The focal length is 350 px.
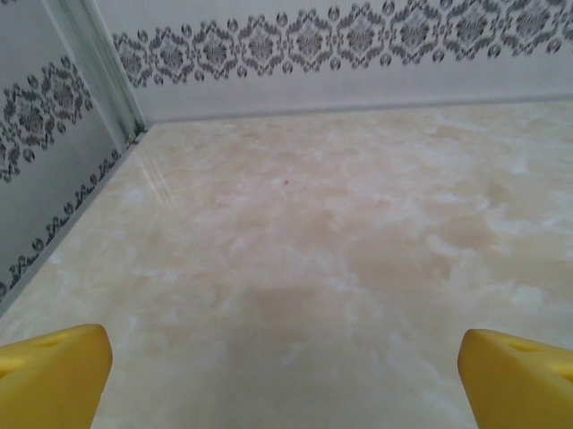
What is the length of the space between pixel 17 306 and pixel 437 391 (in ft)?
1.01

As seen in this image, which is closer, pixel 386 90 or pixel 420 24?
pixel 420 24

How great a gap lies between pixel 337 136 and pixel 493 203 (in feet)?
0.56

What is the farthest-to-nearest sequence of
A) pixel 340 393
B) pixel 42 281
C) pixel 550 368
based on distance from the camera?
pixel 42 281, pixel 340 393, pixel 550 368

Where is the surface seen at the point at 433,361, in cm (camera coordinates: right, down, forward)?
(8.8, 8.3, 20.1)

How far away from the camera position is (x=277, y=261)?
0.893 feet

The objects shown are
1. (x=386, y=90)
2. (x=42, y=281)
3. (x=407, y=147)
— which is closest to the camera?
(x=42, y=281)

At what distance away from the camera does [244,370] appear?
213 mm

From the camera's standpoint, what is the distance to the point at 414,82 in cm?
43.2

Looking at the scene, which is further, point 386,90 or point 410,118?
point 386,90

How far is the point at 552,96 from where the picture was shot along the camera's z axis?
0.40m

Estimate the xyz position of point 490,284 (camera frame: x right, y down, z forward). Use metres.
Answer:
(0.139, 0.045, 0.231)

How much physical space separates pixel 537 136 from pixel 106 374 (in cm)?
40.4

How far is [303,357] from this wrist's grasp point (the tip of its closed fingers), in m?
0.13

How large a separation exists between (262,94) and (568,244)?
0.37 meters

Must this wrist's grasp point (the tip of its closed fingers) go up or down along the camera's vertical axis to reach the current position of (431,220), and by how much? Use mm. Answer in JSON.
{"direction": "up", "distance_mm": 32}

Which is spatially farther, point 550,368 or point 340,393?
point 340,393

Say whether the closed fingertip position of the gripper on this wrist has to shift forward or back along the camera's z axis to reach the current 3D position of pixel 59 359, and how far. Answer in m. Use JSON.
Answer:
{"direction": "back", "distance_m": 0.019}

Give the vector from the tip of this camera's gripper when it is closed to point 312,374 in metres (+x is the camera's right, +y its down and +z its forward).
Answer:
(0.018, 0.058, 0.111)

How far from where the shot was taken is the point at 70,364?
7.8 centimetres

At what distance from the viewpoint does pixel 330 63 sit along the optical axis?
43.3 cm

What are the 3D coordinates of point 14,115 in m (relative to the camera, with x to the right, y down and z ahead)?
(-0.276, -0.106, 0.362)

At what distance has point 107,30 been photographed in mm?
445

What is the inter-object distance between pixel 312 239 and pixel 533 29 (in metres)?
0.34

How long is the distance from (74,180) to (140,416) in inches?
13.27

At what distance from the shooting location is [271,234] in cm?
29.4

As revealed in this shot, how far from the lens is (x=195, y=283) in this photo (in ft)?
0.88
